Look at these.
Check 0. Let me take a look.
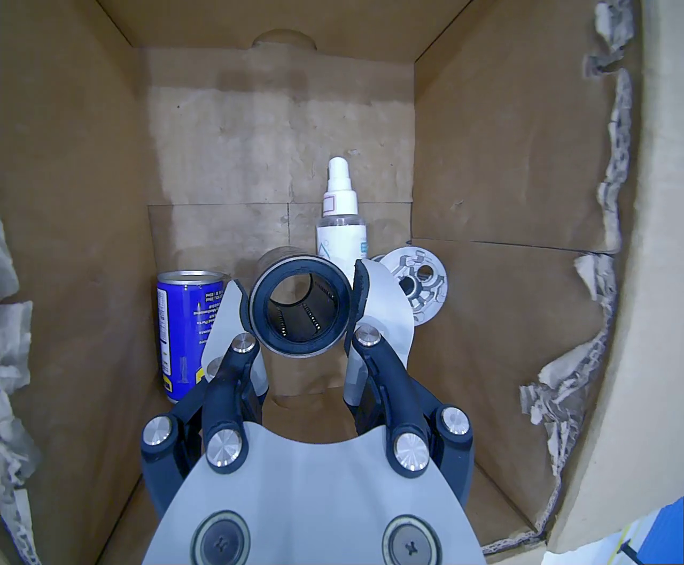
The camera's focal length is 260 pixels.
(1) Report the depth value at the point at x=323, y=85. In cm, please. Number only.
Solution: 20.4
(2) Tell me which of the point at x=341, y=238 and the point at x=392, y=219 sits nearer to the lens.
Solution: point at x=341, y=238
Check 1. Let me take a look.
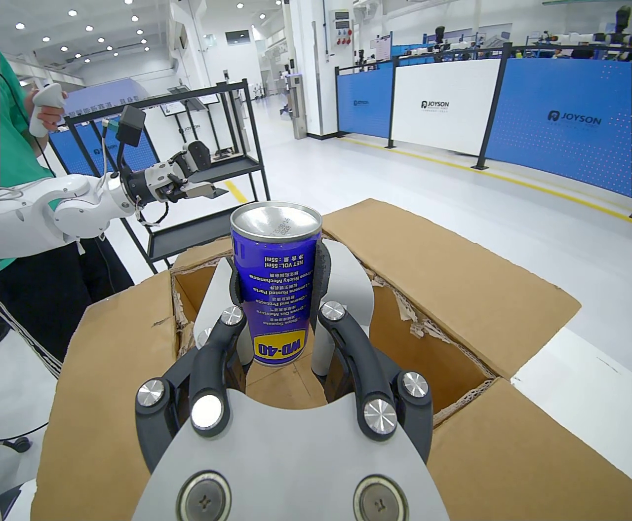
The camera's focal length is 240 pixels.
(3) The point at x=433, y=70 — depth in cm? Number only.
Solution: 248.8
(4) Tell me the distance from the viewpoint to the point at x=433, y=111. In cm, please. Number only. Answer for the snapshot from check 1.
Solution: 267.8
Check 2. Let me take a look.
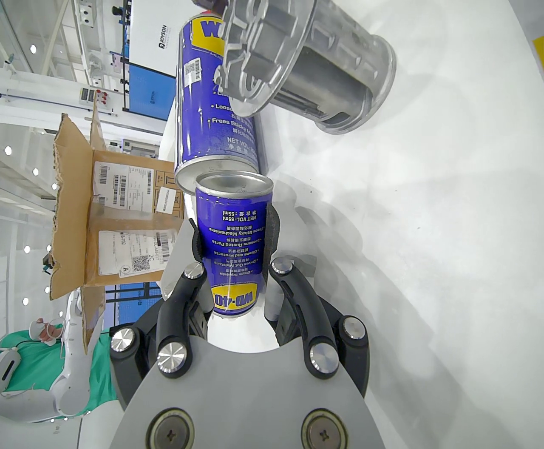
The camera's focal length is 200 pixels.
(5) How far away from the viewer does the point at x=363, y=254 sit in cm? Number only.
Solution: 9.1
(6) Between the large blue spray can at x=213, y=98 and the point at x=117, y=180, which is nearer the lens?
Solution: large blue spray can at x=213, y=98
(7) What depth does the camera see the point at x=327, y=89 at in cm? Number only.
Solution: 8.2
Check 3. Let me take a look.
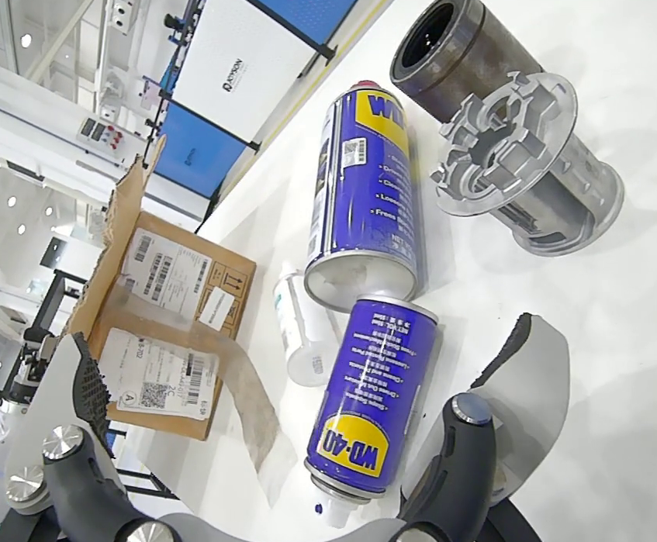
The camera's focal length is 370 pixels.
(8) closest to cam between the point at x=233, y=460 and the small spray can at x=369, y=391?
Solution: small spray can at x=369, y=391
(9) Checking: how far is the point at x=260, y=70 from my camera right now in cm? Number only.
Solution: 327.4
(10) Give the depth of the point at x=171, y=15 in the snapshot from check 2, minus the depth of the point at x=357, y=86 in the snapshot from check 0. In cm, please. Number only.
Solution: 213.5
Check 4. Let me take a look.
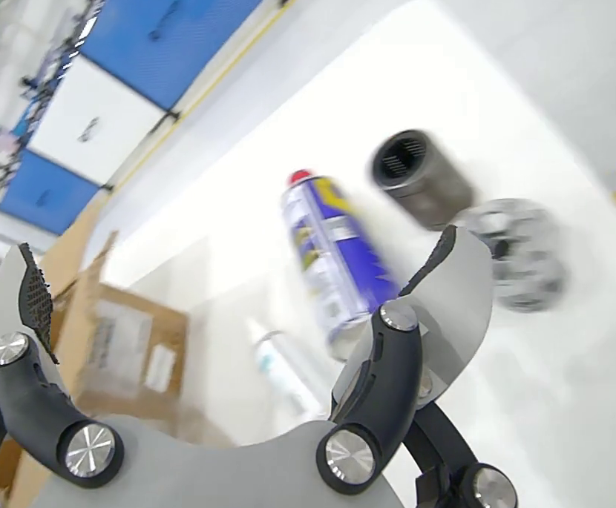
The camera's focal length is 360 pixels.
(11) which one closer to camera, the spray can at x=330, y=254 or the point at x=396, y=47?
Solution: spray can at x=330, y=254
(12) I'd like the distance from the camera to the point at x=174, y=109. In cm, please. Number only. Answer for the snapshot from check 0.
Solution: 19.3
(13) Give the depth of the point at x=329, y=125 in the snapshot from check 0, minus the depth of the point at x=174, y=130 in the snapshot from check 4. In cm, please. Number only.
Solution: -303.2
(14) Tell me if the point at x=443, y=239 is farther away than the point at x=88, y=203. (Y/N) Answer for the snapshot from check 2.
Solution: N.
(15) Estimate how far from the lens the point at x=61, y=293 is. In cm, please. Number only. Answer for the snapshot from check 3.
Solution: 151.7
